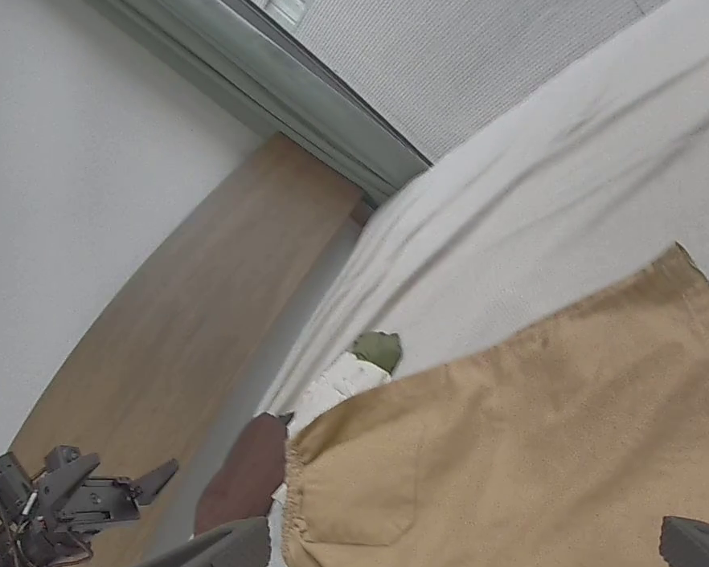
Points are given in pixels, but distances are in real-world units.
Q: distance between the spot at pixel x=406, y=129 and the spot at pixel x=389, y=148?

0.09 meters

Q: distance between the spot at pixel x=224, y=209 and the spot at pixel x=241, y=426?

0.64 meters

Q: distance between the spot at pixel x=211, y=98 and the spot at pixel x=171, y=493?

1.29 meters

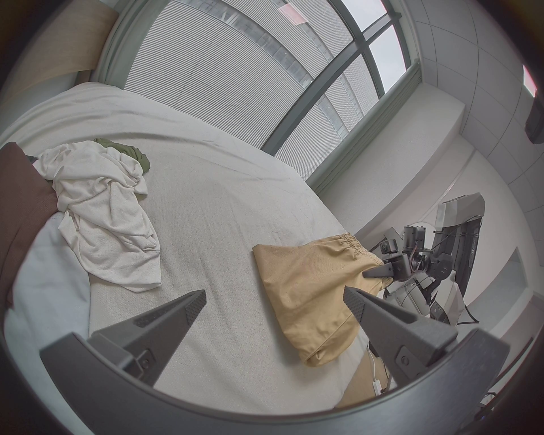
Q: distance between the spot at pixel x=225, y=240 and the spot at pixel x=368, y=245?

2.53 meters

Q: distance between the spot at pixel x=205, y=144 and the spot at pixel x=395, y=133?

2.28 meters

Q: distance between the spot at pixel x=329, y=155 and the spot at pixel x=178, y=99?

1.69 meters

